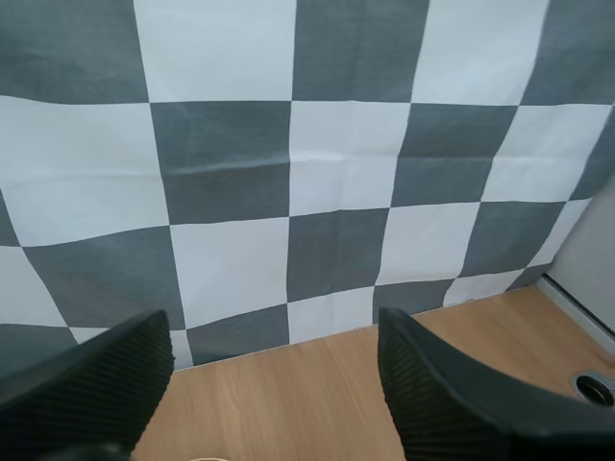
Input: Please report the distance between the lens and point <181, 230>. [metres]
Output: 0.48
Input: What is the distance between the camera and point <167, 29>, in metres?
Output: 0.37
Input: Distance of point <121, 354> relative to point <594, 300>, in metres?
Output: 0.85
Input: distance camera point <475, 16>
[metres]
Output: 0.44
